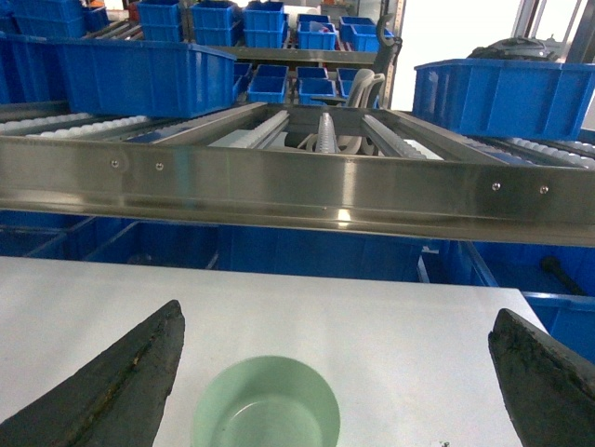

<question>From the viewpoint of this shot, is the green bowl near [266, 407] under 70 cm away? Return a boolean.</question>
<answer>True</answer>
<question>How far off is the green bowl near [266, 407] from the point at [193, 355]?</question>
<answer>10.5 cm.</answer>
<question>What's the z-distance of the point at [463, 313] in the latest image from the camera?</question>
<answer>48.6 cm.</answer>
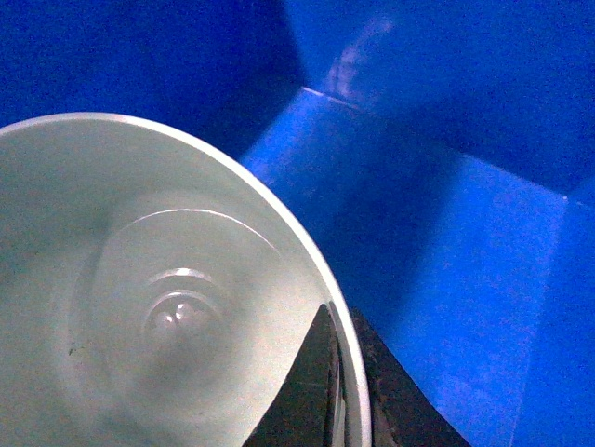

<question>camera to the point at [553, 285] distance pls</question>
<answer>27.3 cm.</answer>
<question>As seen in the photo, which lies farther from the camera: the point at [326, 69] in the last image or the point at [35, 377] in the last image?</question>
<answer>The point at [326, 69] in the last image.</answer>
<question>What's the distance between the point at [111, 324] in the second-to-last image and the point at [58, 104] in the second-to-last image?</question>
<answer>78.4 cm.</answer>
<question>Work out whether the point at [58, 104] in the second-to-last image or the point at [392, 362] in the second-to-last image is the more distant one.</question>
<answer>The point at [58, 104] in the second-to-last image.</answer>
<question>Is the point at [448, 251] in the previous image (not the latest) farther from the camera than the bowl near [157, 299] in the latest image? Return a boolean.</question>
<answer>True</answer>
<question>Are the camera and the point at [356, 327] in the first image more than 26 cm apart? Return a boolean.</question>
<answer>True</answer>
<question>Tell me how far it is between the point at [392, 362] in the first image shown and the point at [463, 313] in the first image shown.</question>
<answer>14.1 cm.</answer>
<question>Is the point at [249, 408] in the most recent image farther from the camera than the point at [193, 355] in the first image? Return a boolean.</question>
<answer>False</answer>
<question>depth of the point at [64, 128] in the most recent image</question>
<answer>7.9 cm.</answer>
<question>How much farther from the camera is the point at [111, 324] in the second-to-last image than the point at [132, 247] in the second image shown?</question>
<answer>32.4 cm.</answer>
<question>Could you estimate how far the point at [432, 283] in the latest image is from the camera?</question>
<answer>27.3 cm.</answer>
